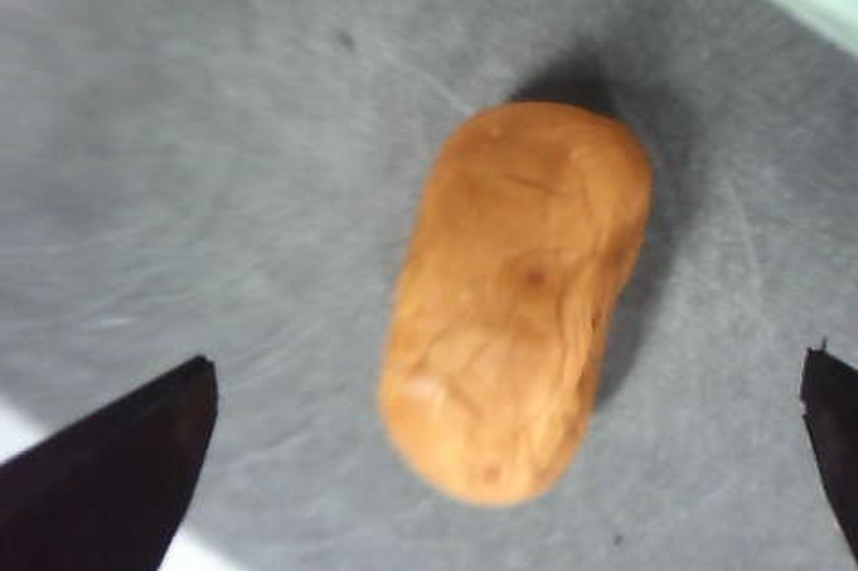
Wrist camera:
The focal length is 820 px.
Guess how far the potato at pixel [517, 299] is from the lens. A rough figure will do.

6 in

Check whether the width of the potato at pixel [517, 299] is under 1.1 in.

no

how long the potato at pixel [517, 299] in real life
A rough figure will do.

3 in

